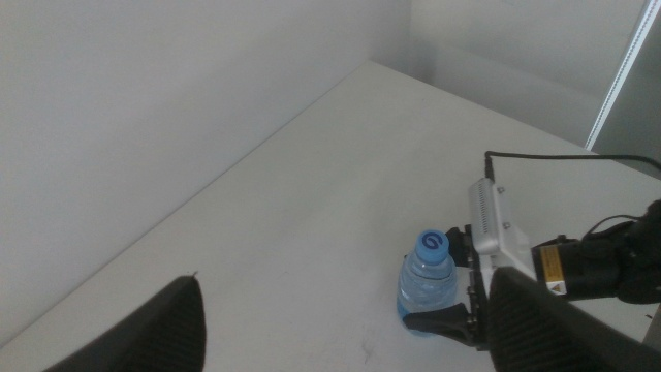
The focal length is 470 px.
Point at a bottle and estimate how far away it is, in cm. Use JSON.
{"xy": [428, 274], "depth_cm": 48.2}
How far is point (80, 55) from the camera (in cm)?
50.9
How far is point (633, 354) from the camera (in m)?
0.07
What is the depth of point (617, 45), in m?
0.76
